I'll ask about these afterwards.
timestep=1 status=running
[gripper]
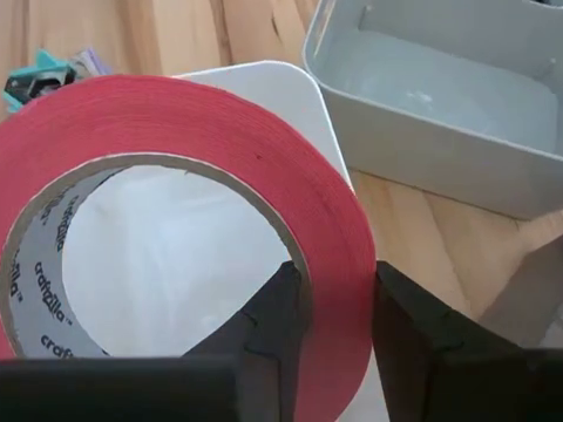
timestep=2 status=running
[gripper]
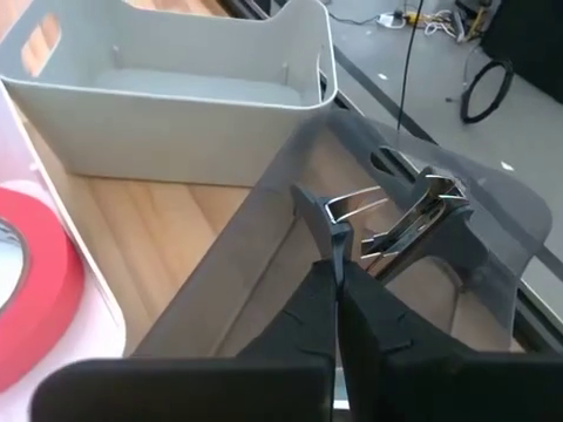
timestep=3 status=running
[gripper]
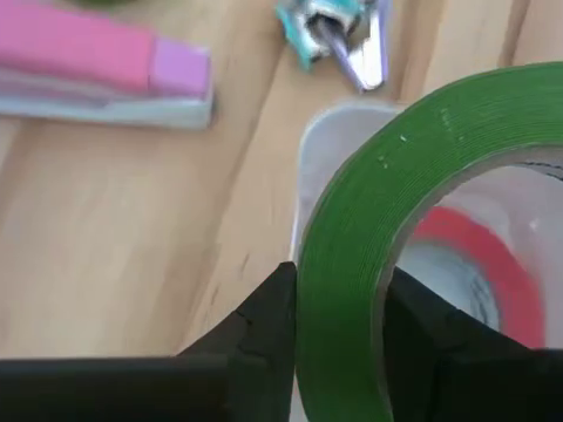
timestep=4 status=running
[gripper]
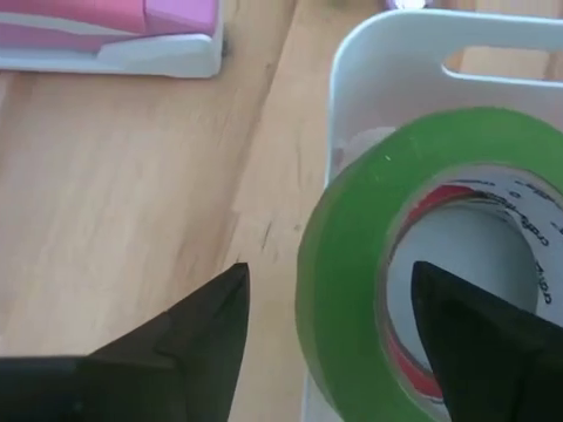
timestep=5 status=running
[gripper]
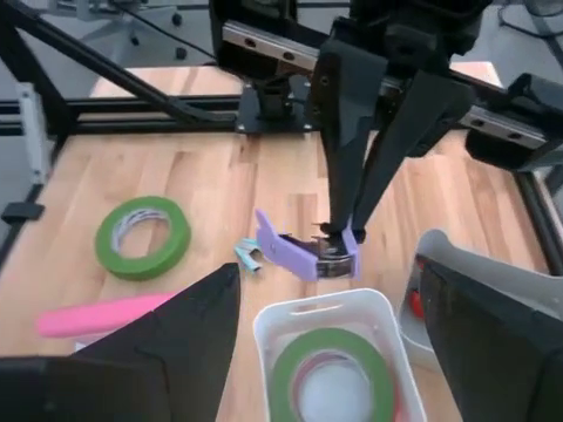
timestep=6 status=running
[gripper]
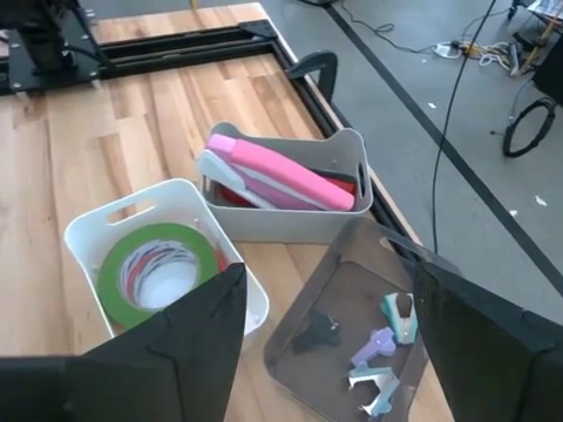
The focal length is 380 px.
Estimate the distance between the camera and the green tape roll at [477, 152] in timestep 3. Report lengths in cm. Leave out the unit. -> 8.2
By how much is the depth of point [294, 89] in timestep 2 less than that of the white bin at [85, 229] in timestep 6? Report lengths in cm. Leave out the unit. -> 5.4
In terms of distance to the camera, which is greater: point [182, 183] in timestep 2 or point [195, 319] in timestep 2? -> point [182, 183] in timestep 2
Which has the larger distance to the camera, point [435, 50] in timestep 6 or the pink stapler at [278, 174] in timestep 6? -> point [435, 50] in timestep 6
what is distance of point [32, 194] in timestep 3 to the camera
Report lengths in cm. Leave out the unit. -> 23.1
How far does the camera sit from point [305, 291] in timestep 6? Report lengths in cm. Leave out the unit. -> 37.3
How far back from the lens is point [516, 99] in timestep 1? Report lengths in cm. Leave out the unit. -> 28.1
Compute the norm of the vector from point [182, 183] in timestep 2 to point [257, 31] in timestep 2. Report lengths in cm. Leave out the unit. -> 14.5
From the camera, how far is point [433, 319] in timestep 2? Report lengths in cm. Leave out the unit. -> 23.5
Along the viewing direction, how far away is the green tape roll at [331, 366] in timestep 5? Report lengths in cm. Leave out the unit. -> 40.6
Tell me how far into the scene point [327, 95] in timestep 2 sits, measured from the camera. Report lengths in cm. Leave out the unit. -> 25.3
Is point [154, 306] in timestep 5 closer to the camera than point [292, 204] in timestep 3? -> No
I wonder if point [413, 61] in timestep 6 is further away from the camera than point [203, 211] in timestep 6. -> Yes
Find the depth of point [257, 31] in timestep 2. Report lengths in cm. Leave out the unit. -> 31.6
